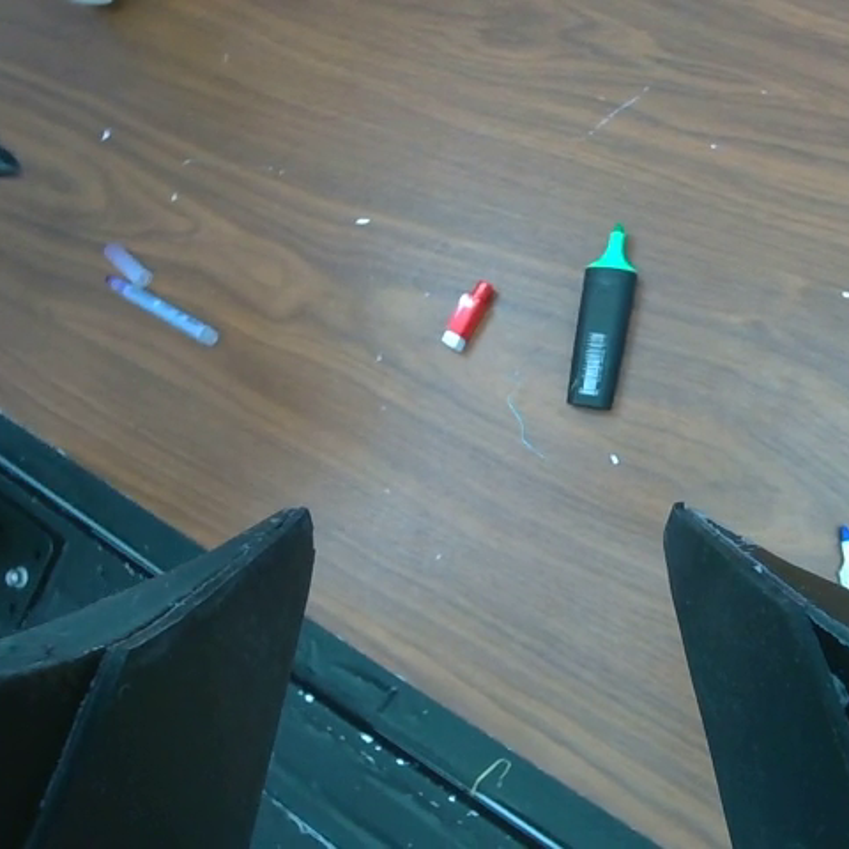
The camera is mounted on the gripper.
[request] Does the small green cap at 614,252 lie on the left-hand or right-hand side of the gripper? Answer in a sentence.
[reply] Compared with the jaws, the small green cap at 614,252 is off to the right.
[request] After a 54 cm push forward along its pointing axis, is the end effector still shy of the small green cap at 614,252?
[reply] no
